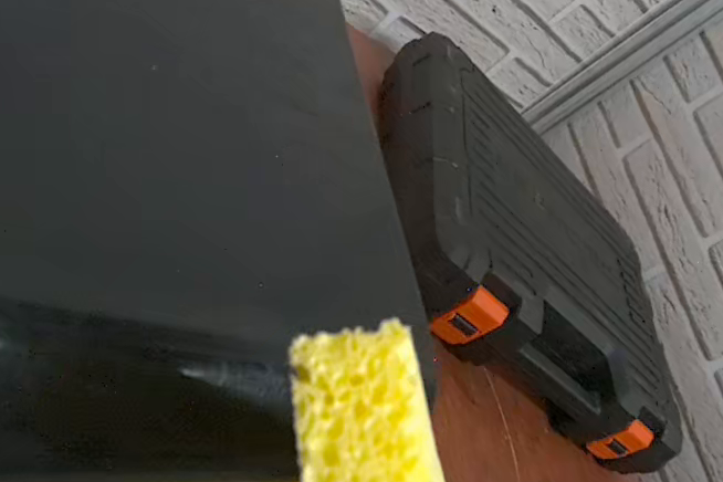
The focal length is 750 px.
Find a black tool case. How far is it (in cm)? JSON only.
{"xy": [531, 285], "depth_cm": 58.2}
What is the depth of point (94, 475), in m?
0.153
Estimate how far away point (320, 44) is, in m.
0.251
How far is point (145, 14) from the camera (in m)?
0.191
